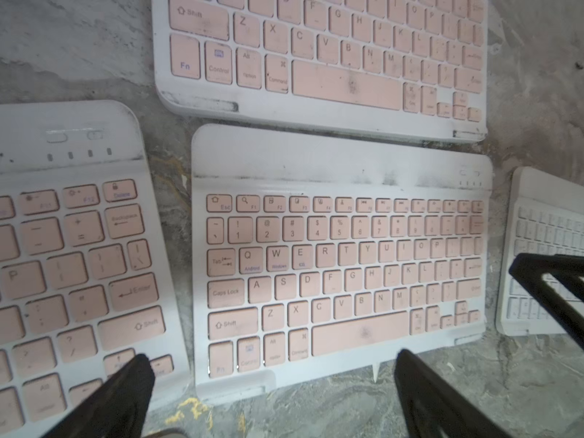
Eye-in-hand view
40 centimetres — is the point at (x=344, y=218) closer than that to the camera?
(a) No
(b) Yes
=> b
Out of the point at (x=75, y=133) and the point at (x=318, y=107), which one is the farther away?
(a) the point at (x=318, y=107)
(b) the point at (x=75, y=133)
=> a
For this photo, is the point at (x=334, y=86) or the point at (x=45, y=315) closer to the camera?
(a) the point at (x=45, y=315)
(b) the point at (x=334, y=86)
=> a
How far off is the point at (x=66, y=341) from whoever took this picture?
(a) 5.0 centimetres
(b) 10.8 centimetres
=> b
